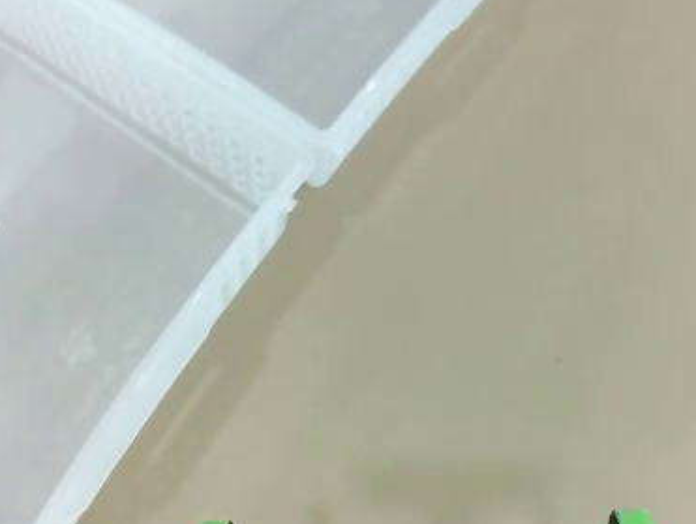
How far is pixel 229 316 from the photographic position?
291 mm

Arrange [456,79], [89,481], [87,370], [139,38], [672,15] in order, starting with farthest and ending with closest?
[672,15] > [456,79] > [87,370] > [139,38] > [89,481]

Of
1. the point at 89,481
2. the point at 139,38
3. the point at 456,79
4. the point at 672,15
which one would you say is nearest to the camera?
the point at 89,481

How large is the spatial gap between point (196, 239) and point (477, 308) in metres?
0.128

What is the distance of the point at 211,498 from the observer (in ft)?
0.889

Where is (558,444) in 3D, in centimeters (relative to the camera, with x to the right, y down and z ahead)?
(9.2, 8.0, 28.3)

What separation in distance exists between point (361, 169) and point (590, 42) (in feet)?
0.481

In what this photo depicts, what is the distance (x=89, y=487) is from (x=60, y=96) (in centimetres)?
19.8

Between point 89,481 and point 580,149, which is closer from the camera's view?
point 89,481

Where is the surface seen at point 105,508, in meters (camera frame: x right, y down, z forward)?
(-0.106, 0.102, 0.267)

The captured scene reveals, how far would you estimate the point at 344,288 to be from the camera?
29.7 cm

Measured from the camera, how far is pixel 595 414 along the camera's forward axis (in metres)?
0.288

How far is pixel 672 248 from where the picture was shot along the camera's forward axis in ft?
1.020

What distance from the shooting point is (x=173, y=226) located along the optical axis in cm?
29.8

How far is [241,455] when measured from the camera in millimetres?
276

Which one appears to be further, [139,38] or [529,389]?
[529,389]

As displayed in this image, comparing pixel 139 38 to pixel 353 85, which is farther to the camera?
pixel 353 85

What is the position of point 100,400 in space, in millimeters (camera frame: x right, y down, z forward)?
(-108, 57, 277)

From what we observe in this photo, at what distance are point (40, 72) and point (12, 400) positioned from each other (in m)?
0.162

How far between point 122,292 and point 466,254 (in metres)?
0.153

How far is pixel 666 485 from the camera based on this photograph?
0.921 feet

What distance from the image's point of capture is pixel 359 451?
27.9cm

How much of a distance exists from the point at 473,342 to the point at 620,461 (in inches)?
3.45
